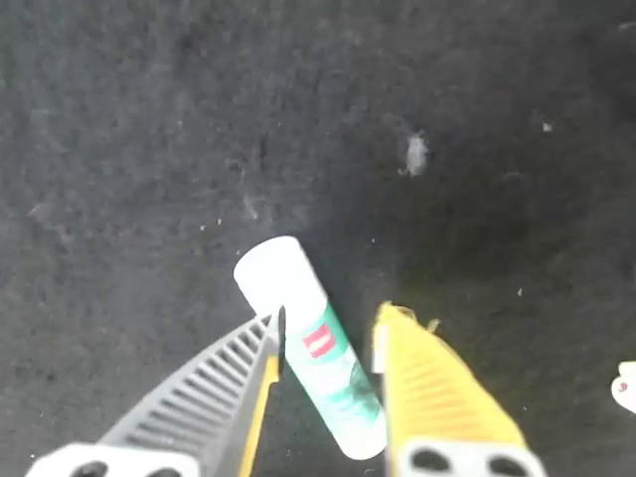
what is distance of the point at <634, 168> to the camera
13.6 centimetres or so.
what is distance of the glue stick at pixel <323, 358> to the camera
15.5 centimetres or so.
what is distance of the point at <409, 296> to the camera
15.8 centimetres or so.
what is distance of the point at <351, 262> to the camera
15.3 centimetres or so.
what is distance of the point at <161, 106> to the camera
13.0 centimetres or so.
